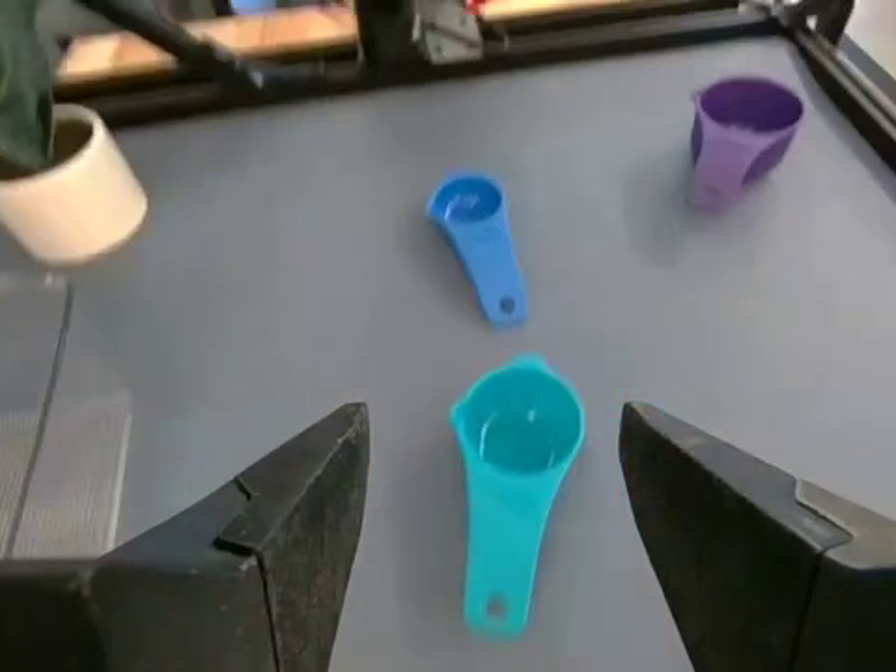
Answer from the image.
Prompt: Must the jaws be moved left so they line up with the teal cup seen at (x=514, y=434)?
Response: no

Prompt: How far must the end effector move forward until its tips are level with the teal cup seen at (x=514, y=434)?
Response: 21.0 centimeters

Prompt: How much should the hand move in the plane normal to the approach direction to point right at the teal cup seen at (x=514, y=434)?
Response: 2.4 centimeters right; 11.7 centimeters down

